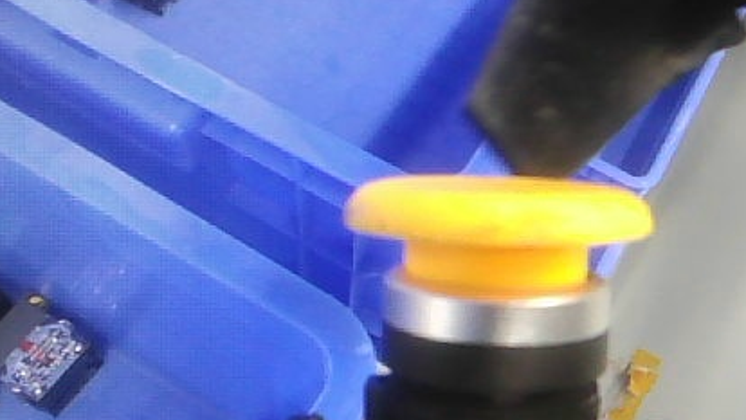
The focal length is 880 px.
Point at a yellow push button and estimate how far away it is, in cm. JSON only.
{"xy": [482, 235], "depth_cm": 9.0}
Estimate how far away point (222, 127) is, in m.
0.322
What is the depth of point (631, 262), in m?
1.458
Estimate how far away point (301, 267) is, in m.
0.394
